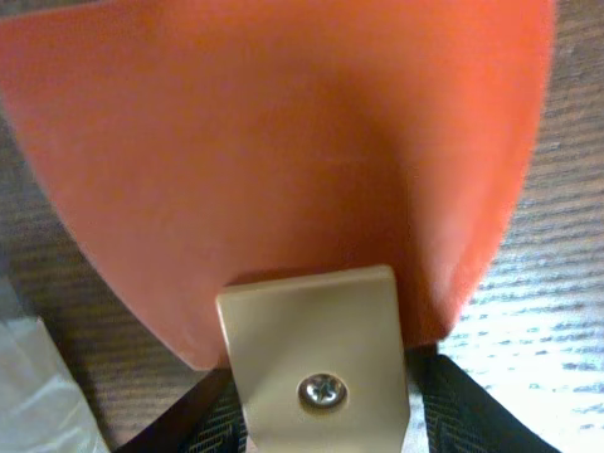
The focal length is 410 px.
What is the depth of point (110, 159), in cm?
8.6
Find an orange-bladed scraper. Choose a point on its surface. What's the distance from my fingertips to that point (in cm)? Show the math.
Where the fingertips would meet: pixel (333, 374), depth ≈ 9.5 cm
Orange-bladed scraper: pixel (288, 150), depth ≈ 8.3 cm
Forward = object depth − fingertip depth = 8.3 − 9.5 = -1.2 cm
Right of the fingertips ≈ -0.9 cm
Down from the fingertips ≈ -5.0 cm
Distance = √(forward² + right² + down²) = √((-1.2)² + (-0.9)² + (-5.0)²) = 5.2 cm
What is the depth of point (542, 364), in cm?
9.7
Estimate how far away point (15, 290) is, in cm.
9.6
